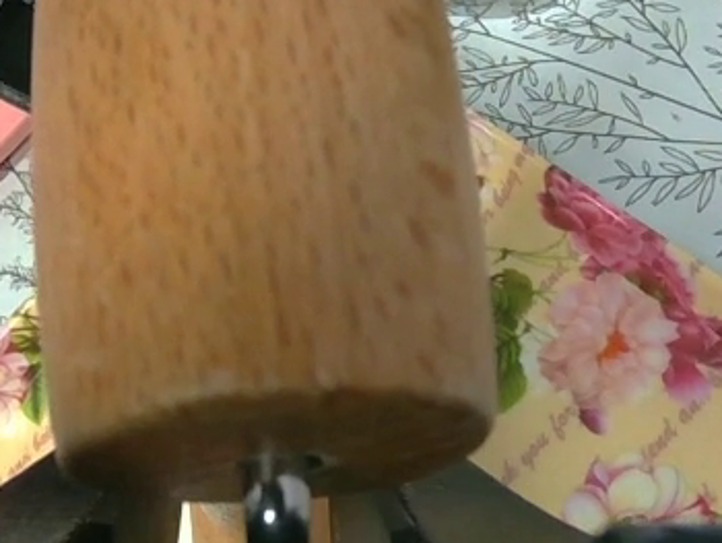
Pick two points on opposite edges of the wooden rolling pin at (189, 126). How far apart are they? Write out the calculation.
Actual size ~ 3.6 cm
Edges: (36, 138), (458, 107)
Size in pixels = sqrt((458 - 36)**2 + (138 - 107)**2) = 423 px
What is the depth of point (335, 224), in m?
0.07
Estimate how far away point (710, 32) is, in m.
0.23
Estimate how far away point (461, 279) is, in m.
0.07
